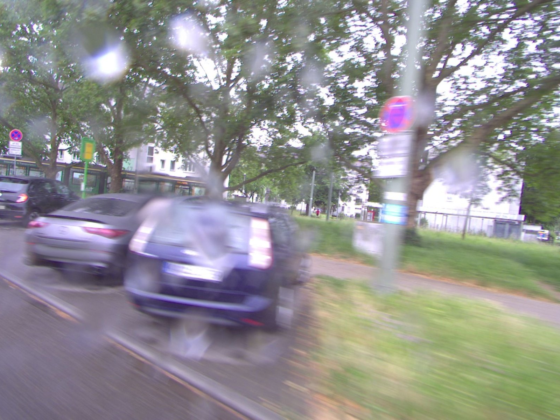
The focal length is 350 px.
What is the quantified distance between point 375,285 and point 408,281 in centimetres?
108

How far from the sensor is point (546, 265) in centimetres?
1187

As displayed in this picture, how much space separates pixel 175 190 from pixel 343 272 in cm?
3201

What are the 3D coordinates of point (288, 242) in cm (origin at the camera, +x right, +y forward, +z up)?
(12, 472, -43)

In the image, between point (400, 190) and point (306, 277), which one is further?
point (306, 277)

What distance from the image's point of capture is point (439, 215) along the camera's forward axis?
49830 millimetres

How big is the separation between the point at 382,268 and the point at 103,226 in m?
6.91

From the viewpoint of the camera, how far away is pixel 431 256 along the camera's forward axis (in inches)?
399

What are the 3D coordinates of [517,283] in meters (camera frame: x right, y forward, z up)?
(5.41, 7.76, -1.61)

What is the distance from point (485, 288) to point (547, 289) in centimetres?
133

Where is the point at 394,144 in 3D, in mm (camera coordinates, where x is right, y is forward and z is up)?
(1863, 5614, 1023)

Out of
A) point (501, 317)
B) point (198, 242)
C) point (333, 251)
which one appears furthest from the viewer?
point (333, 251)

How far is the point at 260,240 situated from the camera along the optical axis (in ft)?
11.9

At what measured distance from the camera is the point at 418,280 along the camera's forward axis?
26.6 feet

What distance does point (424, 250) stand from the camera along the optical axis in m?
10.7

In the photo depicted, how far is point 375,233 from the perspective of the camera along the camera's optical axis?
9.96 m

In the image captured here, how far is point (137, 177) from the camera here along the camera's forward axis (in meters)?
35.2

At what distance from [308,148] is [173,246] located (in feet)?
61.4

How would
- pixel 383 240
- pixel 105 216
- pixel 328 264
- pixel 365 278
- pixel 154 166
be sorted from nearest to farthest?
1. pixel 105 216
2. pixel 365 278
3. pixel 328 264
4. pixel 383 240
5. pixel 154 166

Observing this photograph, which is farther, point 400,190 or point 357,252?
point 357,252

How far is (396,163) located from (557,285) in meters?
6.90

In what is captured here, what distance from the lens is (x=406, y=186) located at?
561 centimetres

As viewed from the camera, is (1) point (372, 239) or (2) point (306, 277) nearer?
(2) point (306, 277)
